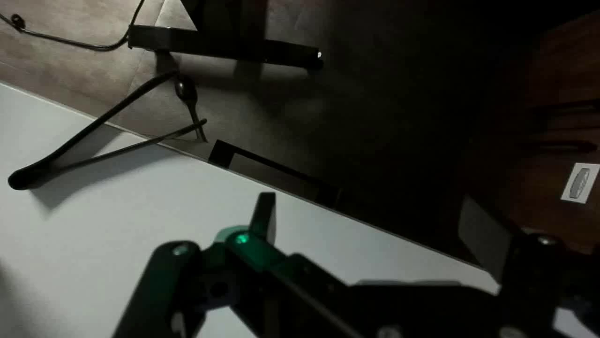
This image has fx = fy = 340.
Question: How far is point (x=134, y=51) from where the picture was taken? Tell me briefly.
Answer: Judging by eye, point (x=134, y=51) is 1.25 meters from the camera.

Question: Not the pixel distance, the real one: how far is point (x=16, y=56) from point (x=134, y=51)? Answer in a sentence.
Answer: The real-world distance between point (x=16, y=56) and point (x=134, y=51) is approximately 0.40 meters.

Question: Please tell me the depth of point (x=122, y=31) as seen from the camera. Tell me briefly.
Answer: The depth of point (x=122, y=31) is 1.24 meters.

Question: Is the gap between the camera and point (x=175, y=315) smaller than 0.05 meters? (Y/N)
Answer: N

